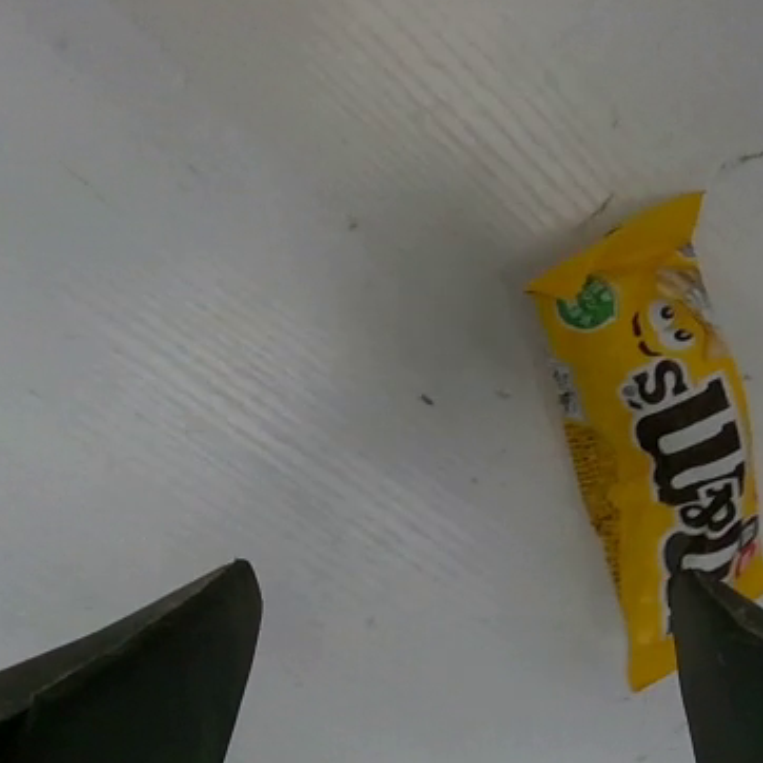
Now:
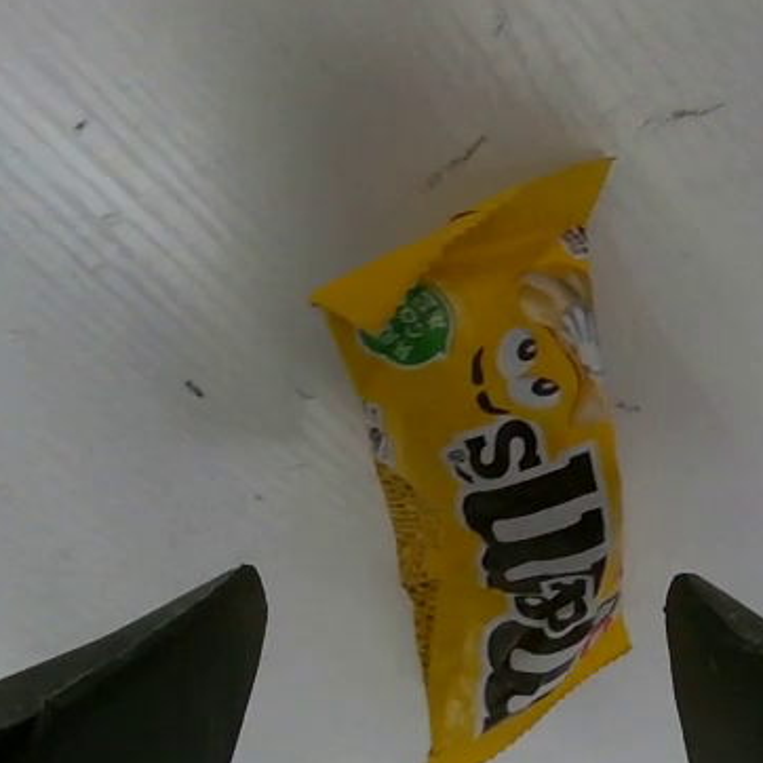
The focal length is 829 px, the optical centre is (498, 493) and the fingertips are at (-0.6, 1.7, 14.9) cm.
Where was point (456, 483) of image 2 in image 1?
[629, 413]
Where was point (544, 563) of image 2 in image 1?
[700, 469]
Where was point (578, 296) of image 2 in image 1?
[694, 282]
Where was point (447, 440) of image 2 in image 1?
[621, 379]
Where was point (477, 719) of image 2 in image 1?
[662, 619]
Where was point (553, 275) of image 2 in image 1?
[675, 270]
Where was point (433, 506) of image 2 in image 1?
[611, 446]
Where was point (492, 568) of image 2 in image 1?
[661, 481]
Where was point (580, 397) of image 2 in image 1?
[708, 341]
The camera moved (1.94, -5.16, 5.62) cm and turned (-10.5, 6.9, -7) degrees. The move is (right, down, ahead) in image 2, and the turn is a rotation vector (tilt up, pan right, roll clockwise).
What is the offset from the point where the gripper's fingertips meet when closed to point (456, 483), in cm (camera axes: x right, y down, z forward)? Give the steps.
Same point in image 1: (629, 413)
Lens distortion: small
Corrected for the turn = (629, 413) rotated by (10.5, -6.9, 7) degrees = (549, 268)
Parallax in y = 268 − 483 = -215 px
Pixels from centre = 268 − 493 = -225 px
Depth = (focal length × move down − pixels from centre × move ahead) ÷ parallax = (829 × (-5.16) − (-225) × 5.62) ÷ (-215) = (-4277.64 − (-1264.5)) ÷ (-215) = -3013.14 ÷ (-215) = 14.0 cm
Right of the camera = (x − centre x) × depth ÷ focal length = (456 − 498) × 14.0 ÷ 829 = -0.7 cm
Down from the camera = (y − centre y) × depth ÷ focal length = (483 − 493) × 14.0 ÷ 829 = -0.2 cm
Offset = (right, down, depth) − fingertips = (-0.7, -0.2, 14.0) − (-0.6, 1.7, 14.9) = (-0.1, -1.9, -0.9) cm
Between the fingers? no
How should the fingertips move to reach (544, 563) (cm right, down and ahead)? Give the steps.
Same point in image 1: (700, 469)
Lens distortion: small
Corrected for the turn = (700, 469) rotated by (10.5, -6.9, 7) degrees = (610, 336)
Parallax in y = 336 − 563 = -227 px
Pixels from centre = 336 − 493 = -157 px
Depth = (focal length × move down − pixels from centre × move ahead) ÷ parallax = (829 × (-5.16) − (-157) × 5.62) ÷ (-227) = (-4277.64 − (-882.34)) ÷ (-227) = -3395.3 ÷ (-227) = 15.0 cm
Right of the camera = (x − centre x) × depth ÷ focal length = (544 − 498) × 15.0 ÷ 829 = 0.8 cm
Down from the camera = (y − centre y) × depth ÷ focal length = (563 − 493) × 15.0 ÷ 829 = 1.3 cm
Offset = (right, down, depth) − fingertips = (0.8, 1.3, 15.0) − (-0.6, 1.7, 14.9) = (1.4, -0.4, 0.1) cm
Between the fingers? yes
